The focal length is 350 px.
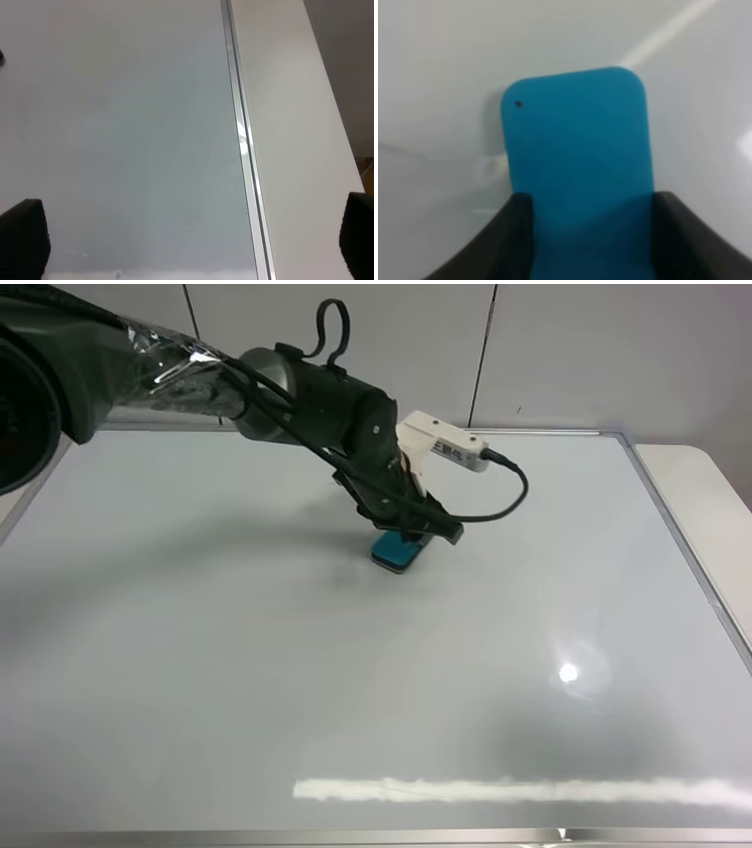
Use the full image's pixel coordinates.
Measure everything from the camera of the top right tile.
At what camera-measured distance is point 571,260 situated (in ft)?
0.392

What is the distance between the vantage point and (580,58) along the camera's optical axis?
136 millimetres

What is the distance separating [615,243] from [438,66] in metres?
0.092

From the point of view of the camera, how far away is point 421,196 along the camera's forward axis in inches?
5.41

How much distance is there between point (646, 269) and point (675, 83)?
0.069 metres

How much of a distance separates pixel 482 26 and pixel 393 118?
4.9 centimetres

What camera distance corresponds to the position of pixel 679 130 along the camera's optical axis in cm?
13.6

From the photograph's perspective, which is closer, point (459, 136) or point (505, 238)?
point (505, 238)

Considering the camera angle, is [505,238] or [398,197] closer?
[505,238]

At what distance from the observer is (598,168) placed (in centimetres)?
11.7

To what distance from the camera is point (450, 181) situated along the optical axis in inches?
5.43

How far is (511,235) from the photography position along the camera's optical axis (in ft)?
0.315

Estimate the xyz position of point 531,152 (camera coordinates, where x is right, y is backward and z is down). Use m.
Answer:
(-0.012, -0.118, 0.003)

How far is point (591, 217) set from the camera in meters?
0.118

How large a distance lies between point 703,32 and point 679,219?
77mm

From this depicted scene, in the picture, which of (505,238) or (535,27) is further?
(535,27)

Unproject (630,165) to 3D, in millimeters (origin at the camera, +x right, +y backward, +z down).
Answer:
(21, -117, 8)

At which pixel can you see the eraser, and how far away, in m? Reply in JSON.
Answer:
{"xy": [579, 169], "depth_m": 0.117}
